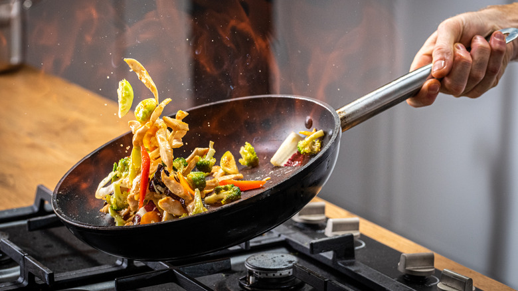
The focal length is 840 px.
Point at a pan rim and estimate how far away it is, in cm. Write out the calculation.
Pixel: (199, 216)
Opposite edges: (60, 218), (339, 118)
Span in the image = sqrt((339 - 60)^2 + (218 - 118)^2) = 296 px
Real span: about 27.1 cm
Depth = focal length * real span / span in the image = 840 * 27.1 / 296 = 76.9 cm
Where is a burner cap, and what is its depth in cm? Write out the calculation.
Pixel: (271, 264)
Opposite edges: (244, 264), (296, 262)
Span in the image = sqrt((296 - 244)^2 + (264 - 262)^2) = 52 px
Real span: about 5.4 cm
Depth = focal length * real span / span in the image = 840 * 5.4 / 52 = 87.2 cm
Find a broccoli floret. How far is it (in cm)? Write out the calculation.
Pixel: (224, 194)
Opposite edges: (205, 200), (240, 190)
Span in the image = sqrt((240 - 205)^2 + (200 - 190)^2) = 36 px
Real span: about 3.6 cm
Depth = focal length * real span / span in the image = 840 * 3.6 / 36 = 84.0 cm
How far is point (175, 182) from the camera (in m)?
0.81
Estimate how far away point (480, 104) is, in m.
1.25
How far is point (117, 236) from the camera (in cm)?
73.0
